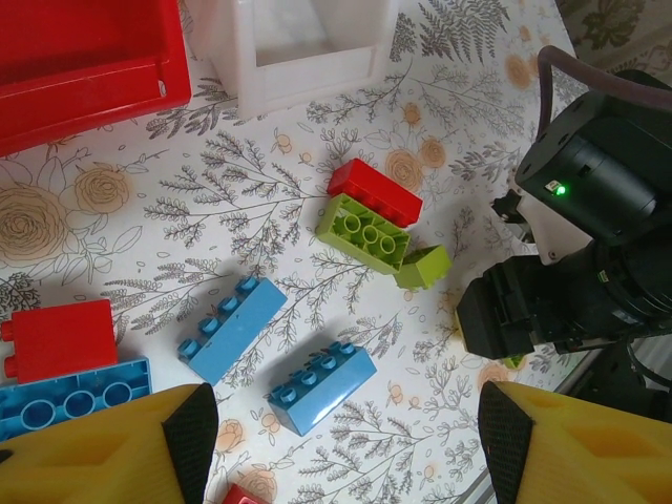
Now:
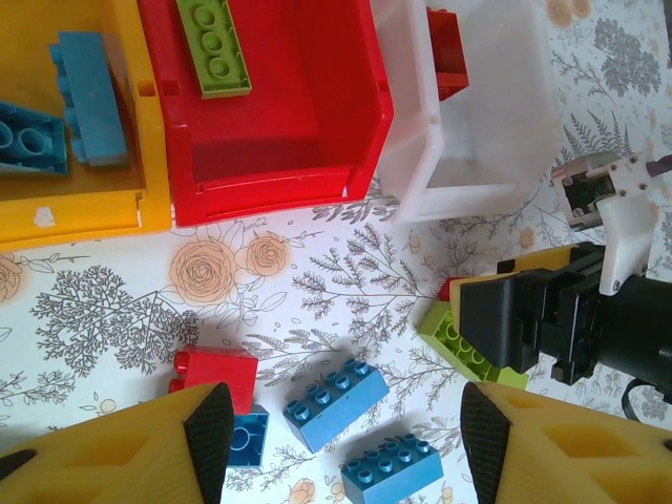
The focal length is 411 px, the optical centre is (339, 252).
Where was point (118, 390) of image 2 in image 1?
out of view
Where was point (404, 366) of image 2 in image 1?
[310, 275]
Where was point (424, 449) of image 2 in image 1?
[348, 350]
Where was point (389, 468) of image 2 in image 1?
[312, 380]
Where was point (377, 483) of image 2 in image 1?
[302, 397]
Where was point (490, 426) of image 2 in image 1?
on the gripper
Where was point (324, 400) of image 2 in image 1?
[211, 327]
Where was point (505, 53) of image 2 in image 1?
out of view
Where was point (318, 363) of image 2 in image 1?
[205, 295]
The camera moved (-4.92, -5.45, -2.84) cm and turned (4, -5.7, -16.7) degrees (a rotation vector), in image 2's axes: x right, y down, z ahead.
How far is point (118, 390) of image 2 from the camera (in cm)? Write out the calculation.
Match in image 1: out of view, so can't triangulate
Depth by eye ≈ 22.9 cm
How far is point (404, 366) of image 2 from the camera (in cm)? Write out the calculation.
Match in image 1: (310, 275)
Lens distortion: small
Without the rotation = (310, 275) rotated by (-4, 5.7, 16.7) degrees = (341, 300)
Disparity in y = 300 - 366 = -66 px
Pixels from centre = 300 - 252 = 48 px
Depth = (focal length × move down - pixels from centre × move ahead) / disparity = (411 × (-5.45) - 48 × (-2.84)) / (-66) = (-2239.95 - (-136.32)) / (-66) = -2103.63 / (-66) = 31.9 cm
